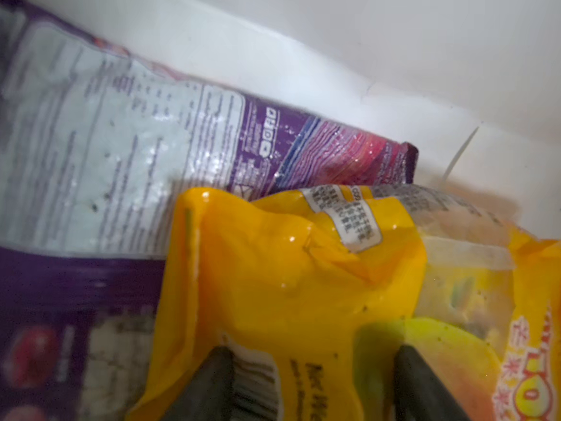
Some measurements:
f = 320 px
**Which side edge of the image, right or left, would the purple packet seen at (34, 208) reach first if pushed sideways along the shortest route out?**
left

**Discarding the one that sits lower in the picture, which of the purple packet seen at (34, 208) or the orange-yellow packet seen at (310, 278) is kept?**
the purple packet

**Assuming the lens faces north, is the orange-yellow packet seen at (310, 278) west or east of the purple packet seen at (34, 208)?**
east

